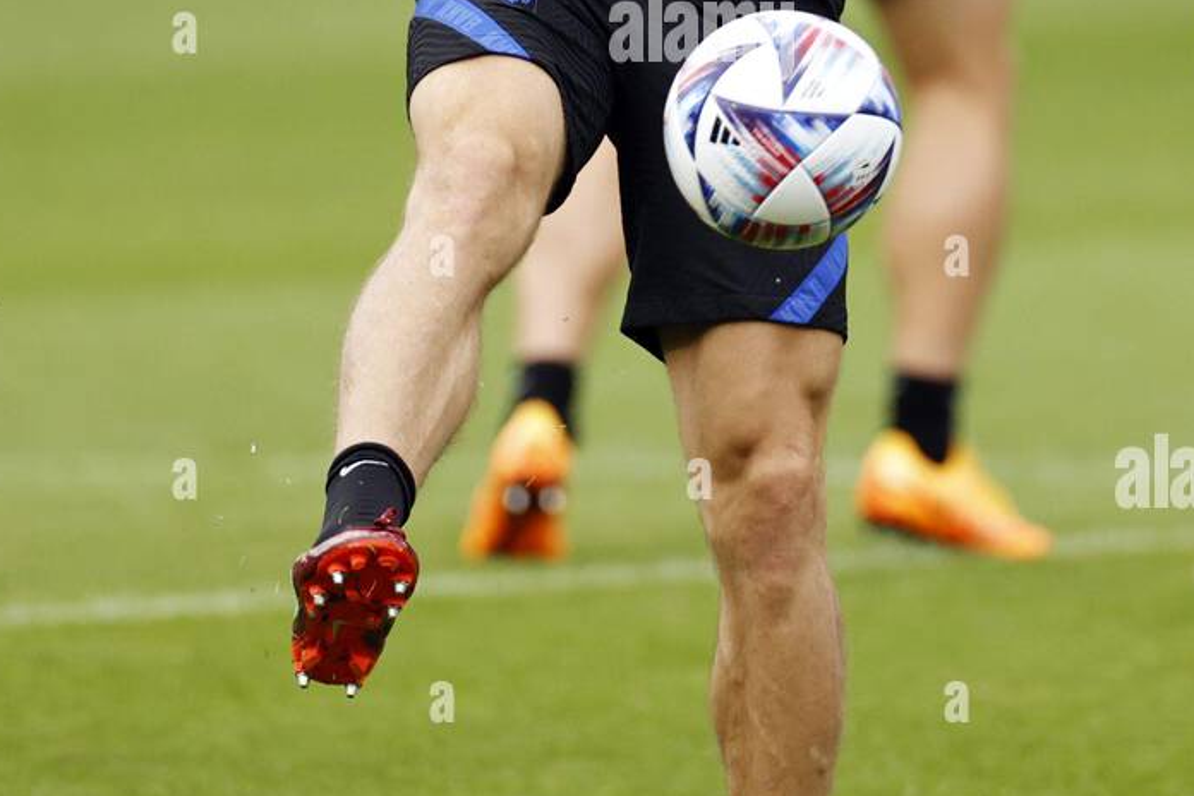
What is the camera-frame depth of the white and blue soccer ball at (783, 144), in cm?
425.4
